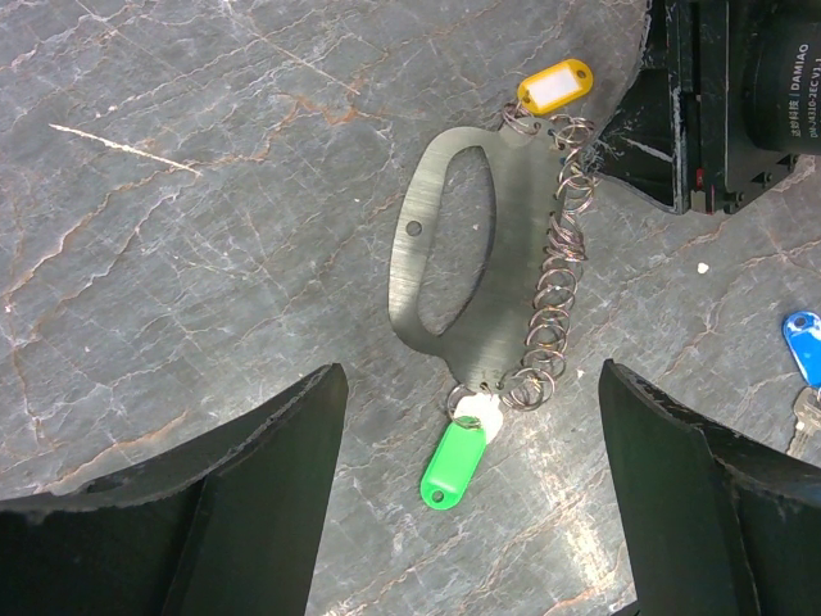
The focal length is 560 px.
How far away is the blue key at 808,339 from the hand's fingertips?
26.3cm
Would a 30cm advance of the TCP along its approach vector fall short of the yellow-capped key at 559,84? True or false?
false
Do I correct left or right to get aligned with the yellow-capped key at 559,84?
right
